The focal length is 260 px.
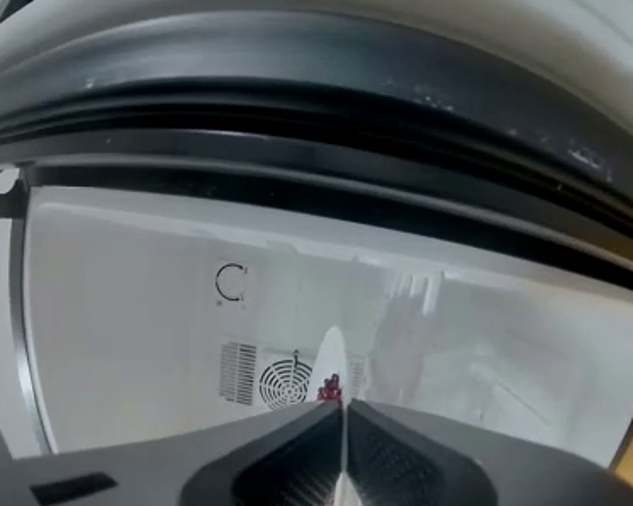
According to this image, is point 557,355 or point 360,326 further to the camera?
point 360,326

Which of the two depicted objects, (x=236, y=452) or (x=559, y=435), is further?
(x=559, y=435)

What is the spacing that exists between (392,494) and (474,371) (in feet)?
0.940

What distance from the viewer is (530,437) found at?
0.540 feet

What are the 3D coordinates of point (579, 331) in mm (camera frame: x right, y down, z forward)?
(229, 65, 151)

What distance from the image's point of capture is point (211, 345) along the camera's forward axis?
310 mm

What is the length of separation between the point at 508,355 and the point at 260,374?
0.306m

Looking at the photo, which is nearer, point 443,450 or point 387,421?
point 443,450

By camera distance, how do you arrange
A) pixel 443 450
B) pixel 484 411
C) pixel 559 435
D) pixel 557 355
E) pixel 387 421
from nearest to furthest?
1. pixel 443 450
2. pixel 387 421
3. pixel 559 435
4. pixel 557 355
5. pixel 484 411

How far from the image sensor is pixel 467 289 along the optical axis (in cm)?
27.8

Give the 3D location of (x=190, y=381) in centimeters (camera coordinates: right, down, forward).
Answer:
(-17.3, 16.8, 30.7)

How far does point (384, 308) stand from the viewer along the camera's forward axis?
11.50 inches

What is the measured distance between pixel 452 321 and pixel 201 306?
315mm

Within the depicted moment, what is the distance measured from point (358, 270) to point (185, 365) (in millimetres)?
254

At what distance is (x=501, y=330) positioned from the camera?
10.38 inches

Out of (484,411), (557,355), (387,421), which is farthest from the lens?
(484,411)

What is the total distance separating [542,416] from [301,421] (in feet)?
0.828

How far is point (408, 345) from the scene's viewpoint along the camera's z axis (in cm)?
28.9

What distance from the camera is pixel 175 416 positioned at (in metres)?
0.268

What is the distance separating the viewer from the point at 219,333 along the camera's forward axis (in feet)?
1.014

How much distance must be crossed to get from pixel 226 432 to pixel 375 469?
2.29 inches

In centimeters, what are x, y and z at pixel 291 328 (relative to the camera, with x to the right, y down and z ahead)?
(-3.2, 9.1, 30.2)

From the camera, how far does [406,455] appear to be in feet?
0.202
